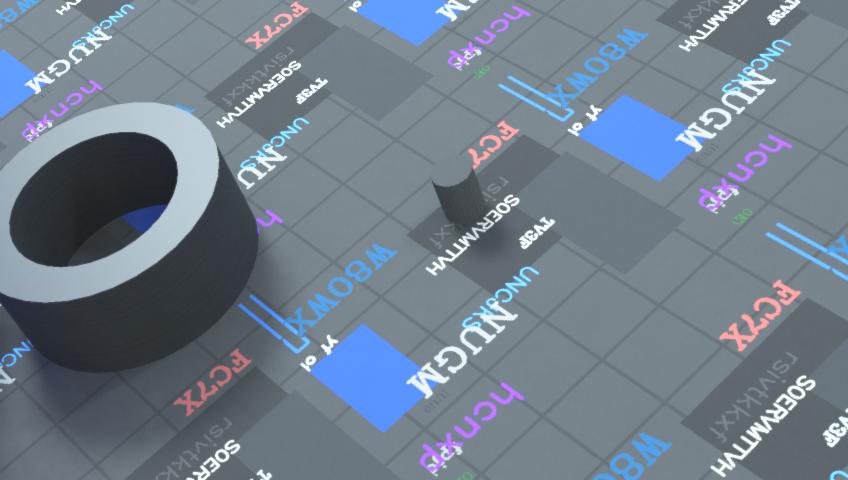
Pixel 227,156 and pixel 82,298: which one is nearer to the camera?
pixel 82,298
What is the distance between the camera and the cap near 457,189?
about 63.7 centimeters
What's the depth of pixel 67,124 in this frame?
about 69.1 centimeters
